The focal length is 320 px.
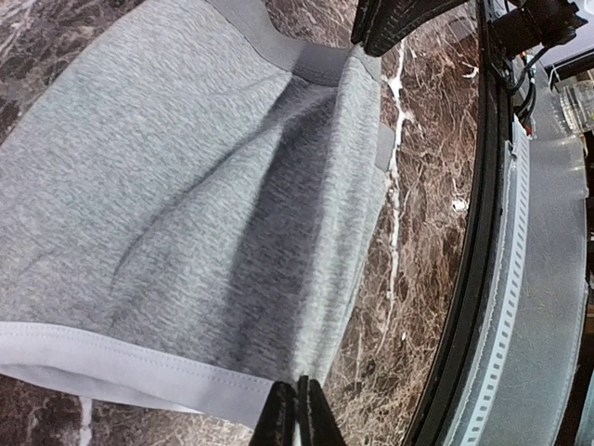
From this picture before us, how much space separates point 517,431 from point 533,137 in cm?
40.3

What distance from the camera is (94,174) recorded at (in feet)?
0.373

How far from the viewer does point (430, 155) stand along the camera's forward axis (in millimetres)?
229

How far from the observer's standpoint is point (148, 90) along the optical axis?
0.125 metres

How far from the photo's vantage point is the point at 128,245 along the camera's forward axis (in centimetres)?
11.9

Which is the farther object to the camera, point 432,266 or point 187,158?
point 432,266

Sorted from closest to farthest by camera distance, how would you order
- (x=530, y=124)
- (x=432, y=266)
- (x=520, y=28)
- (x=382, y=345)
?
(x=382, y=345), (x=432, y=266), (x=520, y=28), (x=530, y=124)

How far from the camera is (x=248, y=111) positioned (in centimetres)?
15.0

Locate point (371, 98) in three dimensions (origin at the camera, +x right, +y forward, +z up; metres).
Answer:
(0.042, 0.150, 0.063)

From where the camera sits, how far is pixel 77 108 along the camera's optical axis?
0.358ft

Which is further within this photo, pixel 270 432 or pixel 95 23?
pixel 95 23

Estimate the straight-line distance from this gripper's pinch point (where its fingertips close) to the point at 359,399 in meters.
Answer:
0.106

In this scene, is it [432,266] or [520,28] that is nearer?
[432,266]

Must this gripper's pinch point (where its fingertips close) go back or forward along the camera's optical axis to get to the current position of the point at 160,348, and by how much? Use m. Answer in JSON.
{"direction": "forward", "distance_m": 0.023}

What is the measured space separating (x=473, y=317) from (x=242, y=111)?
0.242 m

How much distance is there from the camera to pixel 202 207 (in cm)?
12.9

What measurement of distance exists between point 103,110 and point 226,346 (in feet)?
0.374

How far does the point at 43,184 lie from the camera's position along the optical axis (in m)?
0.103

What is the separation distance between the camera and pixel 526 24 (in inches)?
11.53

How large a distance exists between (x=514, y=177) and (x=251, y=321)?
334 millimetres

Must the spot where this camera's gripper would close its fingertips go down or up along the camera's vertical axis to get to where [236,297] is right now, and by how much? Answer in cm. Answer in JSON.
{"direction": "up", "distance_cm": 2.3}

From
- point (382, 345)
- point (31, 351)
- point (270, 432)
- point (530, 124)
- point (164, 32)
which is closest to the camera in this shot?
point (270, 432)

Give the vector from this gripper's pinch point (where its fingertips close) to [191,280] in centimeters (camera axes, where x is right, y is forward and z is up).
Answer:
(-4.2, 3.2, 3.1)

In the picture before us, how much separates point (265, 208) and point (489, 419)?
31.1 centimetres

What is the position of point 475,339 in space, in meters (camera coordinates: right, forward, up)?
(0.161, 0.231, -0.099)

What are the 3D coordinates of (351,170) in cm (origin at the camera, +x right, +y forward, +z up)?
(2.8, 14.1, 2.4)

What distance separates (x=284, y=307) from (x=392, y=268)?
0.096 metres
